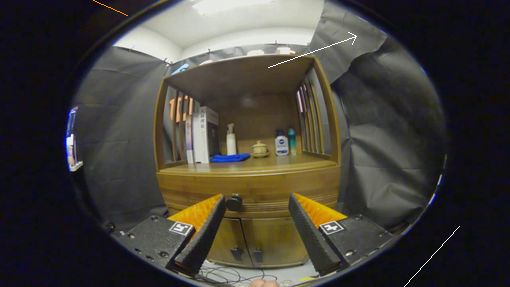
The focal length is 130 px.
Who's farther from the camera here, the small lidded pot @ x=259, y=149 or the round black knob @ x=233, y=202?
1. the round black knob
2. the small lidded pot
2. the small lidded pot
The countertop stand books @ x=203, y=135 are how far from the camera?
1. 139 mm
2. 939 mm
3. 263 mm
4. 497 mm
4. 497 mm
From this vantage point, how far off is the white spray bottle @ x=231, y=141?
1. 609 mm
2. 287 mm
1. 609 mm
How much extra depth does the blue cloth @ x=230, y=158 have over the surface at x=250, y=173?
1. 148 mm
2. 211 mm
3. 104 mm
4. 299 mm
2. 211 mm
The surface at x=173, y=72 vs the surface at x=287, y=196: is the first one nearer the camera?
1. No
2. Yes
1. No
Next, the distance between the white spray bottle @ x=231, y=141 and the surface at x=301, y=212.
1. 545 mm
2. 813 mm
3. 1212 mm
1. 545 mm
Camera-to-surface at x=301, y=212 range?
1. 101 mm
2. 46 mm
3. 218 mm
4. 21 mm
1. 101 mm
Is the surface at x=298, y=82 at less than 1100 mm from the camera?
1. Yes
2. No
1. Yes
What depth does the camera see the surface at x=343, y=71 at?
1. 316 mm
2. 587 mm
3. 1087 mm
2. 587 mm
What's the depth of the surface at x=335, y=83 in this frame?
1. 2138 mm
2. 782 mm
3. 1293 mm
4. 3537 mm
2. 782 mm
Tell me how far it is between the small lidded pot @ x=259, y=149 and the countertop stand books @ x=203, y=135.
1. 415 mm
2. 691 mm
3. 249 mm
3. 249 mm
